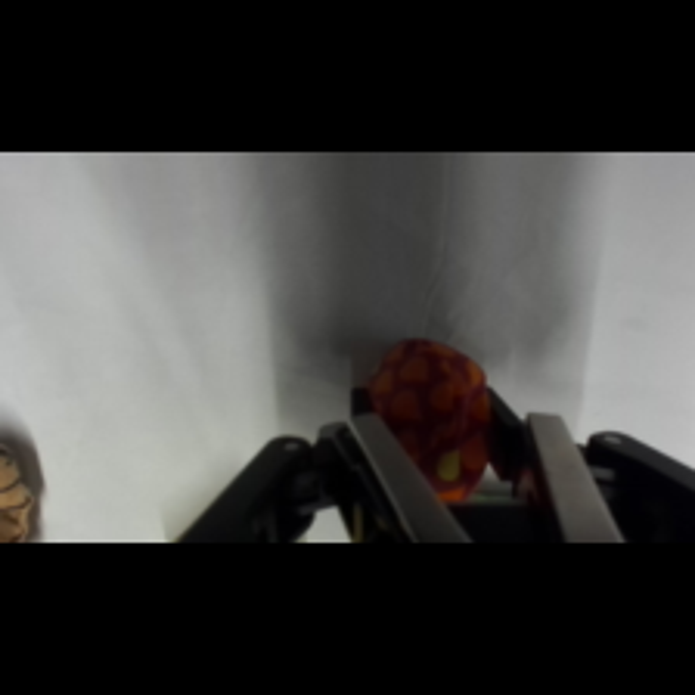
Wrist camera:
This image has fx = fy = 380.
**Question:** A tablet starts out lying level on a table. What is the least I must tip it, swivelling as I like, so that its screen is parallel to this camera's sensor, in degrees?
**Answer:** 14°

